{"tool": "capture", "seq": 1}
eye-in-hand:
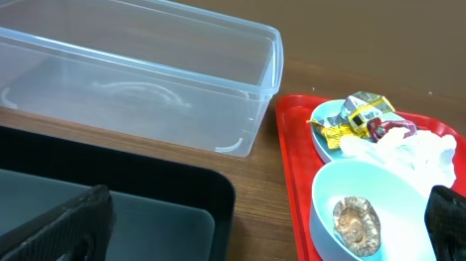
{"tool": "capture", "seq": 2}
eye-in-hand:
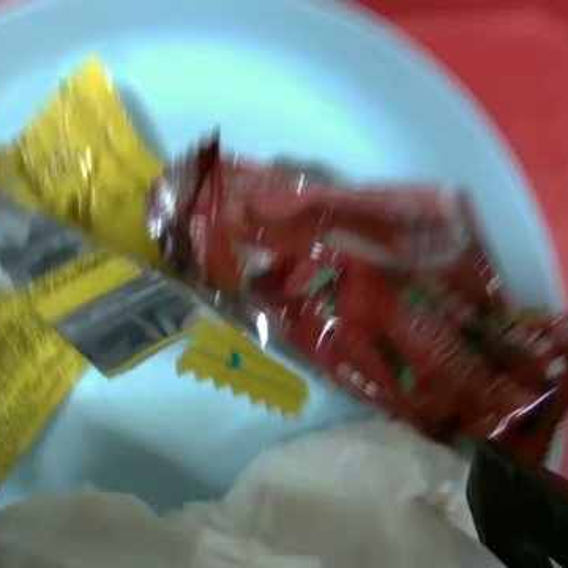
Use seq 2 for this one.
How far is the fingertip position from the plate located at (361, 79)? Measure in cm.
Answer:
10.7 cm.
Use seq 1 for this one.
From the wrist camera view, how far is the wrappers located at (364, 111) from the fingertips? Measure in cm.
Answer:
34.1 cm.
